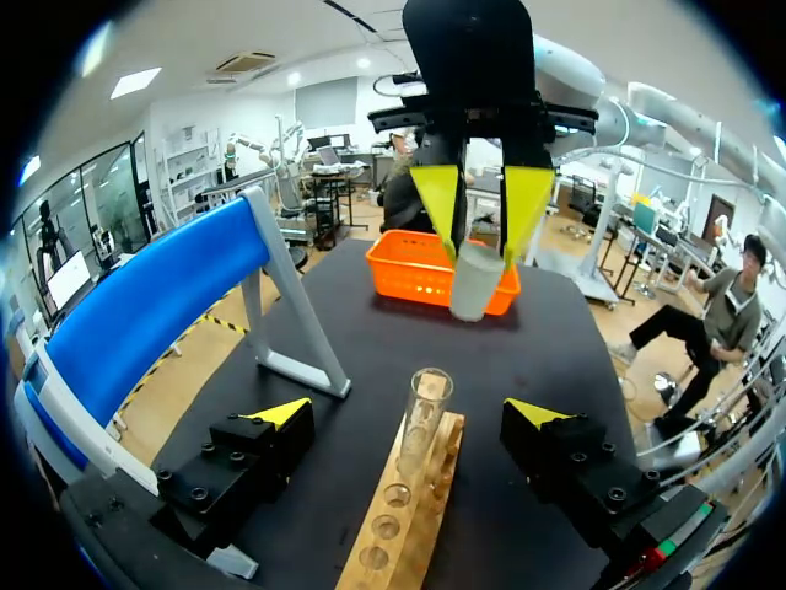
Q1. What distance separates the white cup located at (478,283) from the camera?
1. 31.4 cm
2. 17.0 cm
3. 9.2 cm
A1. 3

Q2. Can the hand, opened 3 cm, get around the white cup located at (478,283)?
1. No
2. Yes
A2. 2

